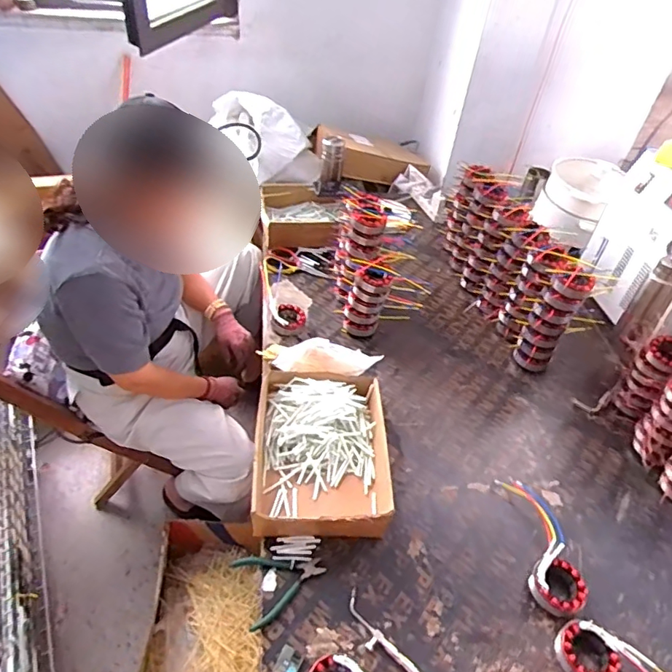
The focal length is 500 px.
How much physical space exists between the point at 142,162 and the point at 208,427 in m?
0.570

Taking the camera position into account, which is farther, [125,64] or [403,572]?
[125,64]

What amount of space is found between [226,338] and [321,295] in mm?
274

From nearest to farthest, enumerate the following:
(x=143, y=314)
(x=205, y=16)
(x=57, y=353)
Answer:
(x=143, y=314) → (x=57, y=353) → (x=205, y=16)

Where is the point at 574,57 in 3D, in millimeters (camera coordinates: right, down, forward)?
(746, -872, 1578)

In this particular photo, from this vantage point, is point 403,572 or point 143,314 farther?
point 143,314

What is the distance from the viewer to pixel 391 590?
0.843 metres

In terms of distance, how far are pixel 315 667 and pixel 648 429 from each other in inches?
31.02

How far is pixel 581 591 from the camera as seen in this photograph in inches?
33.22

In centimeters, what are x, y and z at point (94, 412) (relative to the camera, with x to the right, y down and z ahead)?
(-57.1, 18.0, 119.3)

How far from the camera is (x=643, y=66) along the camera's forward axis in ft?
5.387

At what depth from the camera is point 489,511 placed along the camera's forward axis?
96.0 cm

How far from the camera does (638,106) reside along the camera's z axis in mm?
1731

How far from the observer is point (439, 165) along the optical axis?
6.227 ft

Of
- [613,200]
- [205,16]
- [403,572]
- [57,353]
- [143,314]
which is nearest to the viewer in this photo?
[403,572]

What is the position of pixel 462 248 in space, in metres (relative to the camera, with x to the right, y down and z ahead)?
(0.363, -0.252, 1.448)

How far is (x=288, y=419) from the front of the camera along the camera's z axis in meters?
1.011

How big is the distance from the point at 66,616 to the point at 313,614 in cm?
89.9

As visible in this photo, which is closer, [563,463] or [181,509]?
[563,463]

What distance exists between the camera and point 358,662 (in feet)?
2.510

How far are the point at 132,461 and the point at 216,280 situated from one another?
1.890 feet

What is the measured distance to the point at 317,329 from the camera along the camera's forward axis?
1.304m

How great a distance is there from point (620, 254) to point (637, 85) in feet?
2.566
